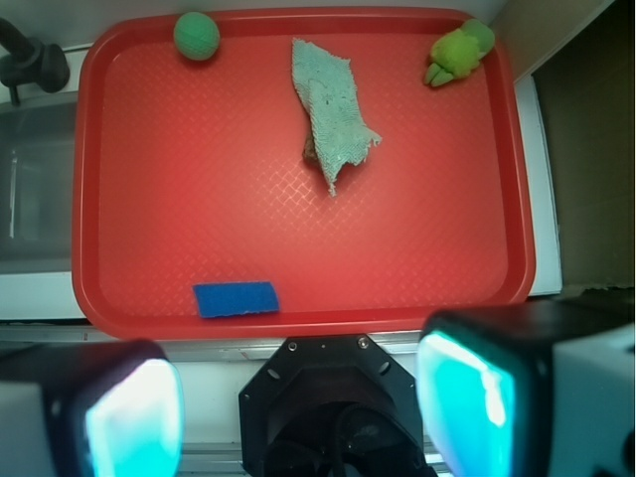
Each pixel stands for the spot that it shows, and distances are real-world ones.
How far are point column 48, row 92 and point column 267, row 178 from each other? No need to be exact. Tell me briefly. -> About 24 cm.
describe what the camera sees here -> A red tray holding a green ball, a pale green cloth, a yellow-green plush toy and a blue rectangular piece, with the gripper's glowing fingers at the bottom.
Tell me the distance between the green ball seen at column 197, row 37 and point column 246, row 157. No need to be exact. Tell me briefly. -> Straight line: 12 cm.
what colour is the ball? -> Green
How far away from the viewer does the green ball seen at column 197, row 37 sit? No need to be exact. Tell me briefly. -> Looks like 28 cm.
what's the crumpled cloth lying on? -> The red tray, partly over a small brown object
